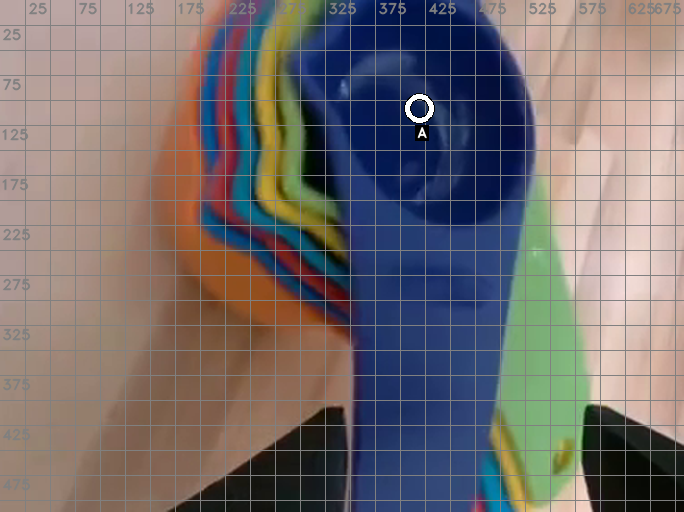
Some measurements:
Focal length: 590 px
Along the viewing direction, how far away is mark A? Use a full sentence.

In this image, the depth of mark A is roughly 13.1 cm.

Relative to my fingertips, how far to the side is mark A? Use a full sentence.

The lateral shift required before the jaws line up with mark A is 1.0 cm to the left.

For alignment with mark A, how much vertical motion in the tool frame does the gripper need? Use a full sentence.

From the hand camera's perspective, mark A is offset from the gripper centerline by 5.6 cm up.

